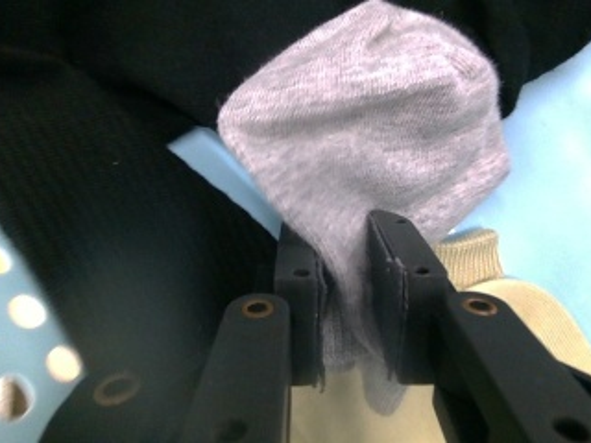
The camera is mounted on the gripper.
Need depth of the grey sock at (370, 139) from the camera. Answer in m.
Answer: It's about 0.091 m away.
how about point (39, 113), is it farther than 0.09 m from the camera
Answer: yes
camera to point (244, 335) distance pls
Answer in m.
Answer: 0.064 m or so.
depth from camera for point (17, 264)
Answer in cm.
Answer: 9.9 cm or so.
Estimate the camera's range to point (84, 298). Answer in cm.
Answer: I'd say 10.6 cm.
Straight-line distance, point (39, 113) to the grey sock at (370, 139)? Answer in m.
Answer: Straight line: 0.094 m.
